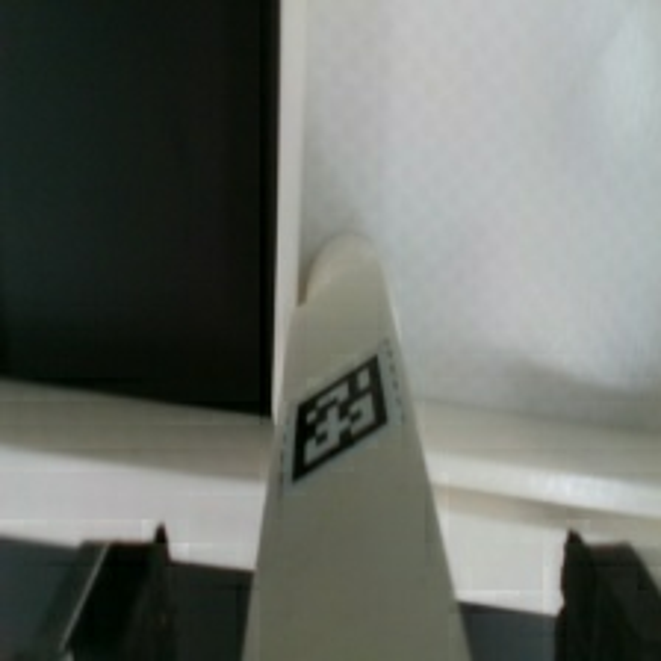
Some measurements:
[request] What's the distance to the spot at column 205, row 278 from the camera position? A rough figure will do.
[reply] 18 centimetres
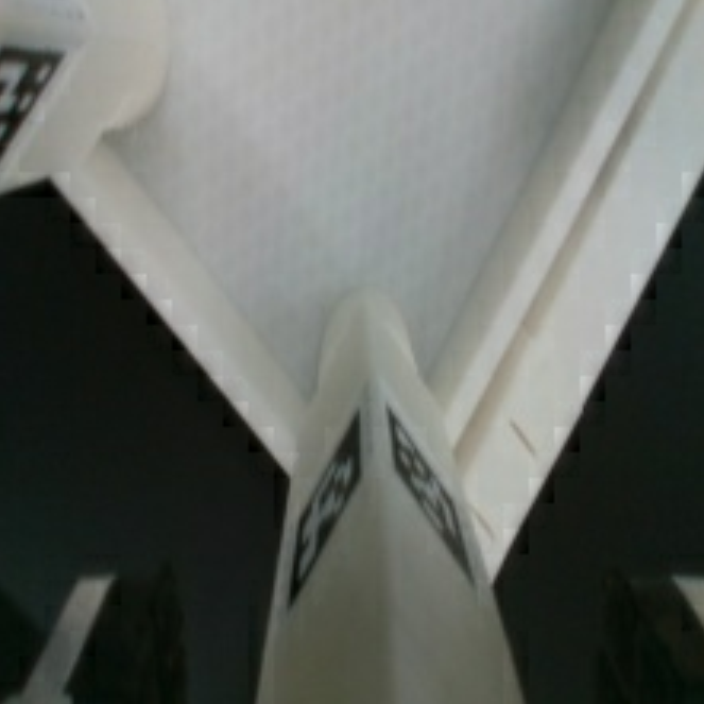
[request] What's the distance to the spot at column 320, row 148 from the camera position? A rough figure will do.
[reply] 17 centimetres
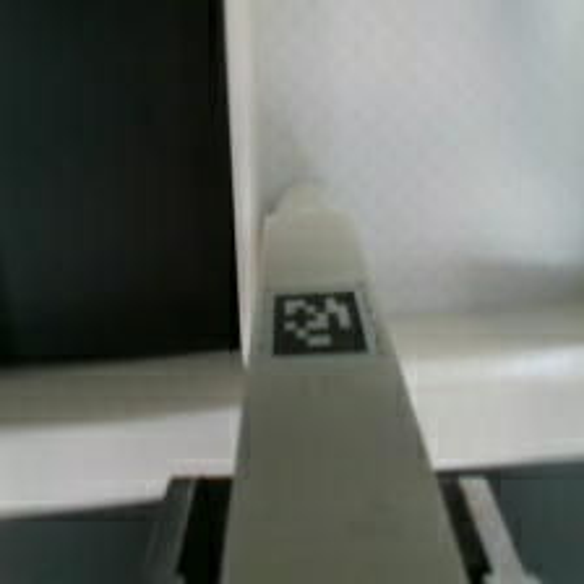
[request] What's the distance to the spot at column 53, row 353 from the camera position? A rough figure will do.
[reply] 18 centimetres
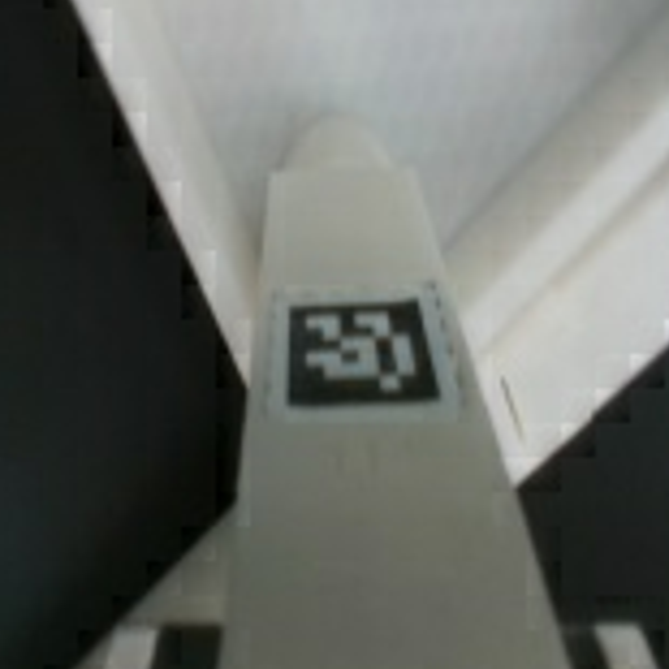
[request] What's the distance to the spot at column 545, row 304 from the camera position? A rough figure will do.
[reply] 15 centimetres
